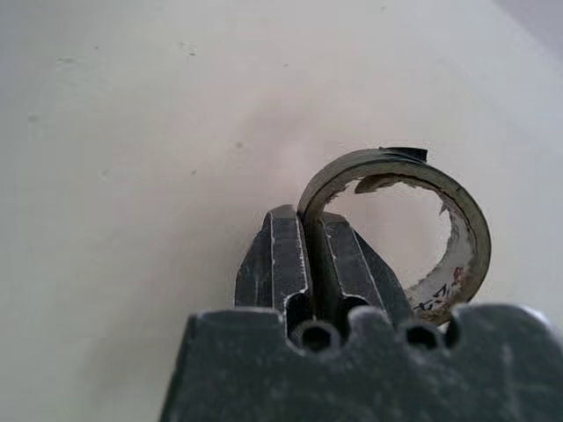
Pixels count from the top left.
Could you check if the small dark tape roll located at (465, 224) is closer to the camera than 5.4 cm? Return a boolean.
False
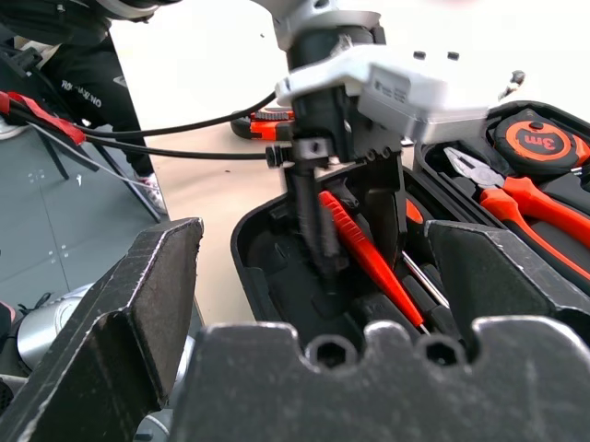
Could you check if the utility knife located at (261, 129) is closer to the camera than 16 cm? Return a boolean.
False
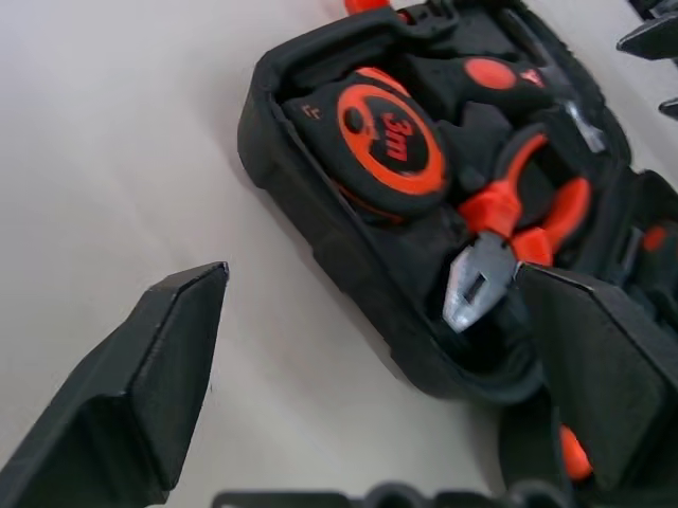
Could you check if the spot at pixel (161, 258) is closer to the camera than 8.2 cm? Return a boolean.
False
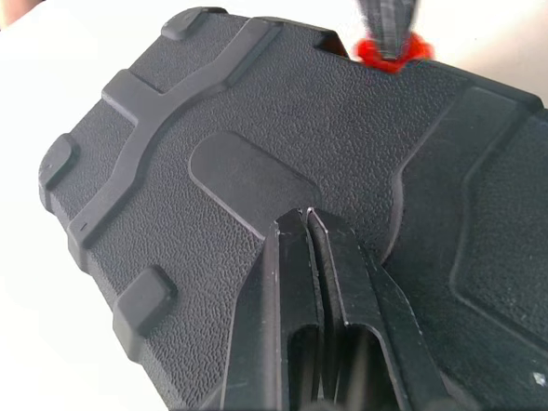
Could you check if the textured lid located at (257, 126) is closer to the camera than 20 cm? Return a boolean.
True
